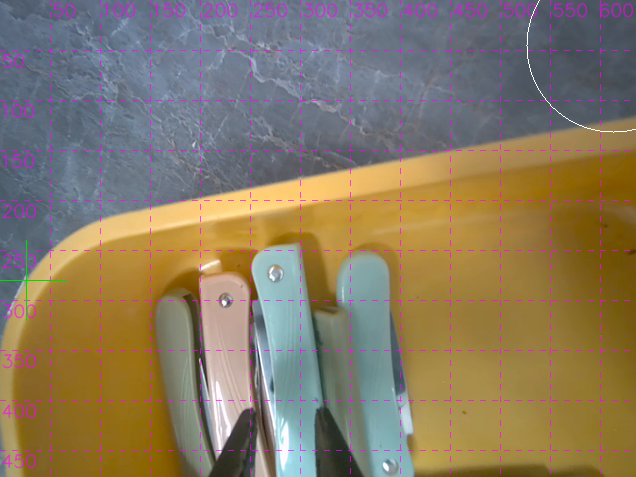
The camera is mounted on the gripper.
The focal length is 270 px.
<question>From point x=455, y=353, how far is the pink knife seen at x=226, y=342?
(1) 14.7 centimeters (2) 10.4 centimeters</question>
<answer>2</answer>
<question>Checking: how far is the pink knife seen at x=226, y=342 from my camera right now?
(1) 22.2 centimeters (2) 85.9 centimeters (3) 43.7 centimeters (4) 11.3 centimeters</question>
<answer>4</answer>
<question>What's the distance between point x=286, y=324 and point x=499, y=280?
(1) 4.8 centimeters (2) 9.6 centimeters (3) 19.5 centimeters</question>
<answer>2</answer>
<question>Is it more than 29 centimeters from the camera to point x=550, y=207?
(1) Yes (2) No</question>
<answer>2</answer>
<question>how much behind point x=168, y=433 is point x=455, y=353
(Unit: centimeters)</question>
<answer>2.1 centimeters</answer>
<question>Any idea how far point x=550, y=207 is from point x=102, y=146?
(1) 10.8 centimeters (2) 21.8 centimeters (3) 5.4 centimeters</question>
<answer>2</answer>
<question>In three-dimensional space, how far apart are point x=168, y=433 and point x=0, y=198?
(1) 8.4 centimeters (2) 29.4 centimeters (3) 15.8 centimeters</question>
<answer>3</answer>
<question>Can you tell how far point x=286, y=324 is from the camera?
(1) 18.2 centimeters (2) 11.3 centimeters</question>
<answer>2</answer>
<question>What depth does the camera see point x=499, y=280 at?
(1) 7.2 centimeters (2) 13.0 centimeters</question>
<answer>2</answer>
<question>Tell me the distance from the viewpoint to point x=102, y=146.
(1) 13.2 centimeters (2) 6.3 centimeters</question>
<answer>1</answer>
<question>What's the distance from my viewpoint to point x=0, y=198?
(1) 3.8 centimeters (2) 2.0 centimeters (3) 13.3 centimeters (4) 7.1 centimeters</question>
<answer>3</answer>
